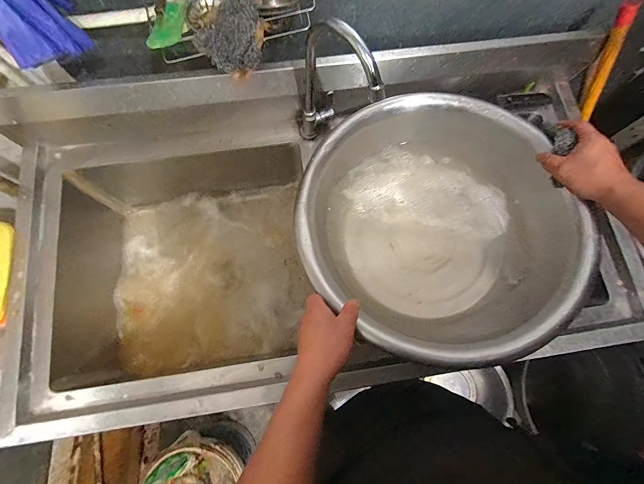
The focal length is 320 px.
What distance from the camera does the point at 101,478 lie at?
999 millimetres

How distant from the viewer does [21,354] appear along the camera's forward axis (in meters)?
0.57

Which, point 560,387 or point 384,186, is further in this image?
point 560,387

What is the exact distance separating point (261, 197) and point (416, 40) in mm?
519

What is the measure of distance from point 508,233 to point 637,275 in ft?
0.86

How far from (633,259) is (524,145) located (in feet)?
1.02

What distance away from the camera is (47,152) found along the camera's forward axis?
671 mm

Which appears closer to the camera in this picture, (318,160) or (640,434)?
(318,160)

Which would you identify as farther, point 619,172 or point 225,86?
point 225,86

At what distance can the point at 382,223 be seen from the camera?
0.62 meters

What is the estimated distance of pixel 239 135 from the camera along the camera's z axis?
2.290 feet

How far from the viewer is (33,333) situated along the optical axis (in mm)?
584

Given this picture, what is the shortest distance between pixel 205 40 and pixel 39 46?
0.903 ft

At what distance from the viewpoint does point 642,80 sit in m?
0.85

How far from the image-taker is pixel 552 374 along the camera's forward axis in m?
1.29

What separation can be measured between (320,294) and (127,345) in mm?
572

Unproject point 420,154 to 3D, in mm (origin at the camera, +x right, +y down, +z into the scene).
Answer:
(196, -173, 644)

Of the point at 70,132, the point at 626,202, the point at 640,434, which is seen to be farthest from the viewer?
the point at 640,434

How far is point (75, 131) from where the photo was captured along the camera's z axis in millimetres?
639

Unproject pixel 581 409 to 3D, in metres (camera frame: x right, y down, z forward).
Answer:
(0.994, 0.643, 1.241)

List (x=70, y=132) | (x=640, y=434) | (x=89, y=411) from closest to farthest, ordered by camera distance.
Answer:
(x=89, y=411) < (x=70, y=132) < (x=640, y=434)

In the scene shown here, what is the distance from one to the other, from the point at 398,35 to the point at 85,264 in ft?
2.75

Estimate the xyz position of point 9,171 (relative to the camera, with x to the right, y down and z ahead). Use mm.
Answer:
(-713, -161, 738)
